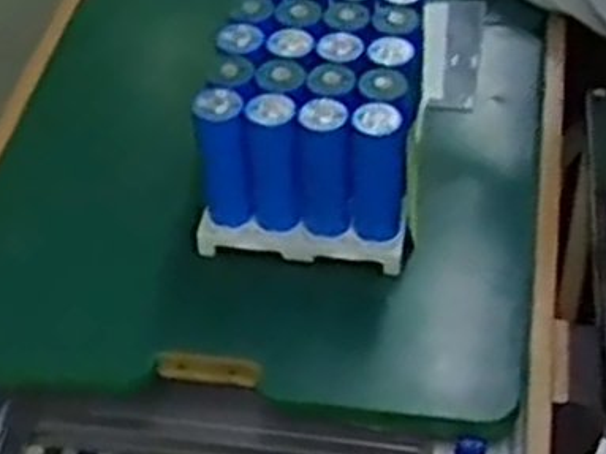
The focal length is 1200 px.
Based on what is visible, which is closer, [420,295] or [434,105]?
[420,295]

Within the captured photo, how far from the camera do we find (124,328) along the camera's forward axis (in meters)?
1.026

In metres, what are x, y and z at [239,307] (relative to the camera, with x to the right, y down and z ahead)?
(-0.054, 0.069, 1.026)

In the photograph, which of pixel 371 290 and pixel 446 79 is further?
pixel 446 79

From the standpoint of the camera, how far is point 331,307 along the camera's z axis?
40.11 inches

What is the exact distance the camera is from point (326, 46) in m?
1.010

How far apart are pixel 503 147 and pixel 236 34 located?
11.37 inches

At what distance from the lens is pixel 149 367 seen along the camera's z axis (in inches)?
39.15

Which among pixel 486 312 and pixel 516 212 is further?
pixel 516 212

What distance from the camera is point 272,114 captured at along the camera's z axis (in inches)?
37.78

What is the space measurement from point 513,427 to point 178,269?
0.322m

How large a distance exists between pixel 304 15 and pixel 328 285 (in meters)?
0.236

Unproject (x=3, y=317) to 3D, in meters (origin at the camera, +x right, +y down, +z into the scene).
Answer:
(-0.254, 0.077, 1.033)

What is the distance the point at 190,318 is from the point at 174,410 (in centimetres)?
11.1

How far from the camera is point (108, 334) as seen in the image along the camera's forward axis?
3.354ft

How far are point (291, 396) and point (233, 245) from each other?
15.3 cm

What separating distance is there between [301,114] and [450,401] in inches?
10.07

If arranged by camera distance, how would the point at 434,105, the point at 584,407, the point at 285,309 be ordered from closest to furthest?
the point at 584,407 < the point at 285,309 < the point at 434,105

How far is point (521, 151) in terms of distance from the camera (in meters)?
1.135

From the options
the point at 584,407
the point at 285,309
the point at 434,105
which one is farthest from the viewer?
the point at 434,105

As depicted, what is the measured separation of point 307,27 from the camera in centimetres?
102.9

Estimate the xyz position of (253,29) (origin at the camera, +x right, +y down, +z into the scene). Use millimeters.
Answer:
(-42, -171, 1037)

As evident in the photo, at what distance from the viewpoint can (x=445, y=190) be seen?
3.647 ft
